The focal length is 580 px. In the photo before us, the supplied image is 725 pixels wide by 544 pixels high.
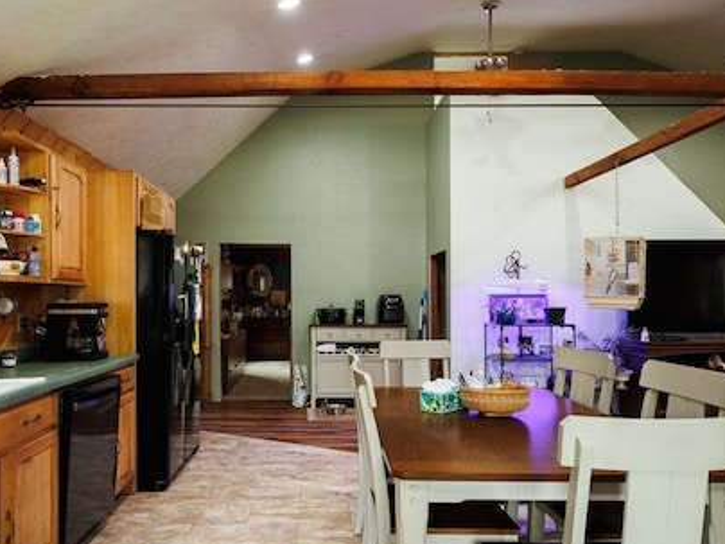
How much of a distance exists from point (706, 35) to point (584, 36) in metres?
1.00

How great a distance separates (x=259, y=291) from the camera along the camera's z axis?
12.0m

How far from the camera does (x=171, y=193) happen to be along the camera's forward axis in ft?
22.4

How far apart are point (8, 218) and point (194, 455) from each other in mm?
2407

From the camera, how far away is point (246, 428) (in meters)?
5.64

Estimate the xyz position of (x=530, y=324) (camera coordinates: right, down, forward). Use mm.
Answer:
(1554, 497, 5656)

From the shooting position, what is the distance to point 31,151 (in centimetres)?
318

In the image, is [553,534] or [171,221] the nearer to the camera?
[553,534]

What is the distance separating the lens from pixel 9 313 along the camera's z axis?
3.22m

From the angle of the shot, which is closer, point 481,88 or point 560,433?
point 560,433

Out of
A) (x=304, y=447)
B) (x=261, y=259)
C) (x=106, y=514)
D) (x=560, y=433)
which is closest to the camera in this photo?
(x=560, y=433)

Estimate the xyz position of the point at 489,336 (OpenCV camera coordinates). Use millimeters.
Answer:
(1215, 639, 5838)

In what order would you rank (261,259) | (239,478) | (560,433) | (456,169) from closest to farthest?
(560,433) < (239,478) < (456,169) < (261,259)

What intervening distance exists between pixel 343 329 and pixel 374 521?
4510mm

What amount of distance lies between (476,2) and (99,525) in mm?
4629

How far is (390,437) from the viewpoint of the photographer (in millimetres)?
2050

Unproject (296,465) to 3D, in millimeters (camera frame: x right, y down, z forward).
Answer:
(-505, 1475, 4363)

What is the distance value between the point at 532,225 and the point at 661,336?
5.11ft

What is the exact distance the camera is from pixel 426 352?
11.0ft

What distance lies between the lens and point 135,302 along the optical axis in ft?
12.5

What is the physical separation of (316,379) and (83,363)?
145 inches

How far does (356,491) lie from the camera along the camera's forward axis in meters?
3.82
